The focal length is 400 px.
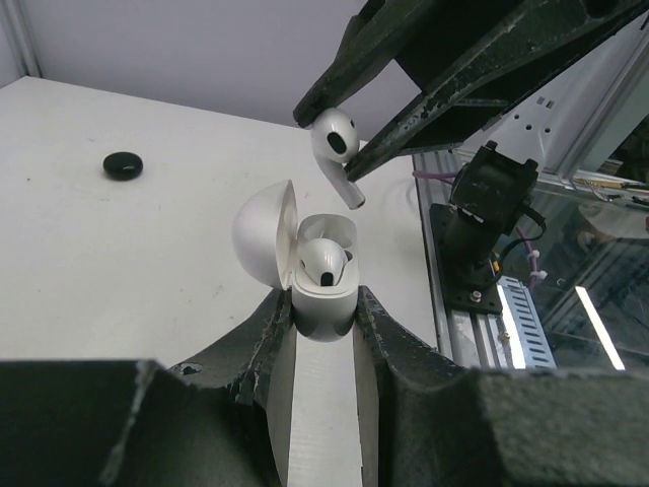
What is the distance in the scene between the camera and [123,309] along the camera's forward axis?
0.38 metres

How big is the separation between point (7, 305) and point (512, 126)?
532 mm

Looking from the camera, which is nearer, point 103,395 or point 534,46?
point 103,395

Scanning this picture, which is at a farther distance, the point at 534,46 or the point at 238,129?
the point at 238,129

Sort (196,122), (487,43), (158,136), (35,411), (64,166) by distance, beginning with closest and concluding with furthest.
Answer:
(35,411) → (487,43) → (64,166) → (158,136) → (196,122)

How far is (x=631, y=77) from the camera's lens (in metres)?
0.64

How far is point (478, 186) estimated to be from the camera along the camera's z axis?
1.423 ft

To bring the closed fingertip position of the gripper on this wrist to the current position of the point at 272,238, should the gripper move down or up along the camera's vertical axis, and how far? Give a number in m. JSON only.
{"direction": "up", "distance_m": 0.020}

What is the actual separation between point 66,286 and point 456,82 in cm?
41.8

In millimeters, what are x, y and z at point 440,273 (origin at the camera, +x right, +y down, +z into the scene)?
(144, 32, 496)

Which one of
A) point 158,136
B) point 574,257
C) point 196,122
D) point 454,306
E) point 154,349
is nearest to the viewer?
point 154,349

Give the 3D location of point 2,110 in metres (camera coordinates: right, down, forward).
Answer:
(-0.497, -0.212, 0.607)

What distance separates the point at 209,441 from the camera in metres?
0.05

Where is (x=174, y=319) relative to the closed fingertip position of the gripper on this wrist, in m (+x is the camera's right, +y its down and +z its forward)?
(-0.146, 0.052, 0.236)

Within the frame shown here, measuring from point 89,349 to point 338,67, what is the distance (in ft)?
1.15

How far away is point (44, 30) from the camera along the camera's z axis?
0.69 metres

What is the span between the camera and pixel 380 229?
0.54m

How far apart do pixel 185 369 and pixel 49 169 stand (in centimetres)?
57.4

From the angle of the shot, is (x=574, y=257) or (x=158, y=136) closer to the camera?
(x=574, y=257)

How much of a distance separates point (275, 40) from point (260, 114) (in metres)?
0.14

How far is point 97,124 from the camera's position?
0.62m

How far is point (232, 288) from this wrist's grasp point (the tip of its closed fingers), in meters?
0.29

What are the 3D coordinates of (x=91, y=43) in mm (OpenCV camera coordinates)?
(-414, -363, 698)

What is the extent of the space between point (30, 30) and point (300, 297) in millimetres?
867

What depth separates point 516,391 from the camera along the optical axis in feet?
0.11

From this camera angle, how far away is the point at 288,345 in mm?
113

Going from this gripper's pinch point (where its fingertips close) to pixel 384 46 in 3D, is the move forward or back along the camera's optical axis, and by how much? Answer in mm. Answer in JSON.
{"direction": "back", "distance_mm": 43}
